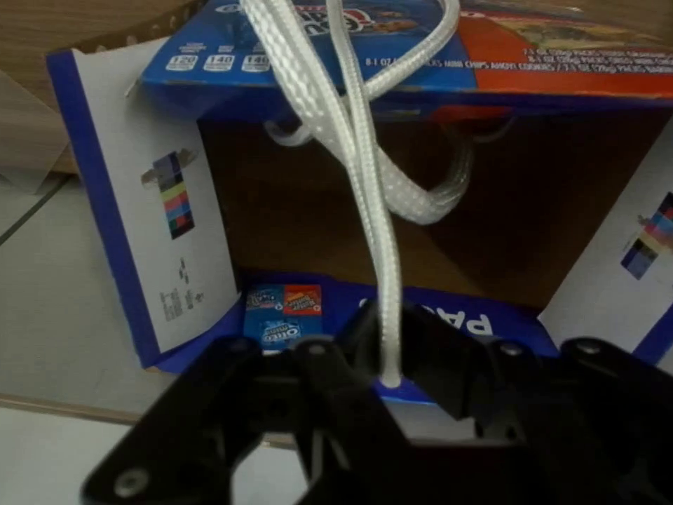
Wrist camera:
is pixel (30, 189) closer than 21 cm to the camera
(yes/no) no
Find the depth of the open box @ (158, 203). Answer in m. 0.228 m
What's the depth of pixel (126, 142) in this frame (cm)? 20.6 cm
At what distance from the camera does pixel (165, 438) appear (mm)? 91 mm
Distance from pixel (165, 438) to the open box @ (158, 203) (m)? 0.156 m
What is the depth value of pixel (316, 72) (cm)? 16.6 cm
